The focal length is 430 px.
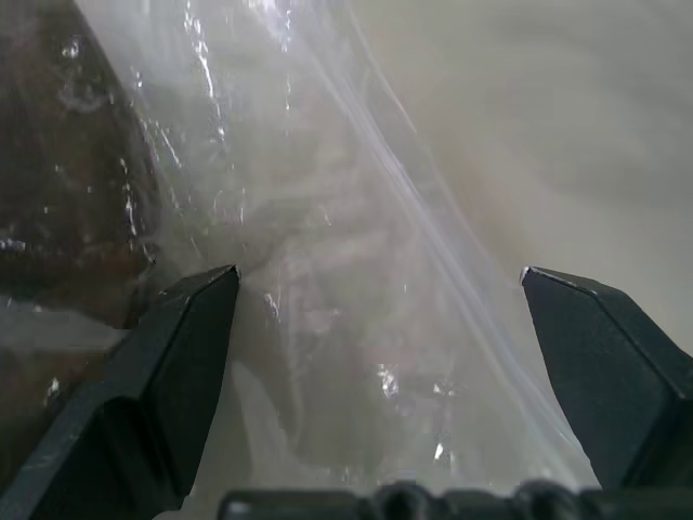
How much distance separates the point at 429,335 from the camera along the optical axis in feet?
0.35

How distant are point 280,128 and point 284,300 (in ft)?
0.17

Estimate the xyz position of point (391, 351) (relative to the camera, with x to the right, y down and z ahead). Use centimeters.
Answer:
(1.1, 2.2, 10.3)

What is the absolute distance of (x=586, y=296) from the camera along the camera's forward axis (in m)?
0.08

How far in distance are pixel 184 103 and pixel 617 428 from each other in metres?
0.12

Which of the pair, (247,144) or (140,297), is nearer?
(140,297)

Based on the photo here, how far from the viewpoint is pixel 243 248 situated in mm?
103

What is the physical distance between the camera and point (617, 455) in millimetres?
68

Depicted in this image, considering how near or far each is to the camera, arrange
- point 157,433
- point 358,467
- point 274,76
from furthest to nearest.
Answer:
point 274,76, point 358,467, point 157,433

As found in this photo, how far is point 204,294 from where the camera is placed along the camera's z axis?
77 millimetres

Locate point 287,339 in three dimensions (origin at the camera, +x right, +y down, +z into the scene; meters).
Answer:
(-0.013, 0.018, 0.097)

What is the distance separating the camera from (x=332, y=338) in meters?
0.10

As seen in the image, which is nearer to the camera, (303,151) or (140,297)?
(140,297)

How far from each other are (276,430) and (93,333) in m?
0.04

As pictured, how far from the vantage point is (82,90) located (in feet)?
0.27

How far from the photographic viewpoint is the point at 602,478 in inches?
2.77

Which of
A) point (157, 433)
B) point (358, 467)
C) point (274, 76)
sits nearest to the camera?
point (157, 433)

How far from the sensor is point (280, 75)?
127mm

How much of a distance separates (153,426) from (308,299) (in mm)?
50

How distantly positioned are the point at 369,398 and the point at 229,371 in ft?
0.11

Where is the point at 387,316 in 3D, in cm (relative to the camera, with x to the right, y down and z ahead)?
(1.0, 1.4, 10.7)

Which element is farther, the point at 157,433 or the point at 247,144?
the point at 247,144
